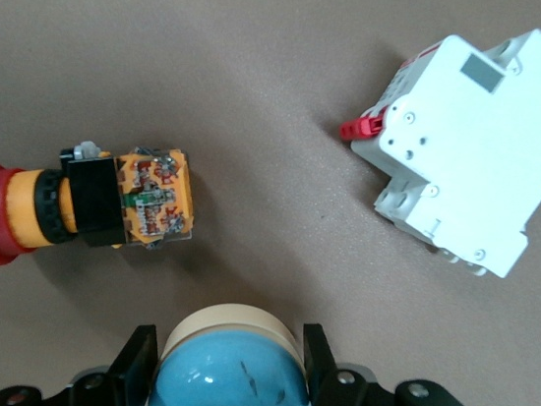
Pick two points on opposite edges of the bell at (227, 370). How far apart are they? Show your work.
Physical span ≈ 5.2 cm
Opposite edges: (156, 370), (304, 370)
Span in the image = 304 - 156 = 148 px
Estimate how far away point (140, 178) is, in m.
0.134
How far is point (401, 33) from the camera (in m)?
0.157
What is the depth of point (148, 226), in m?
0.135
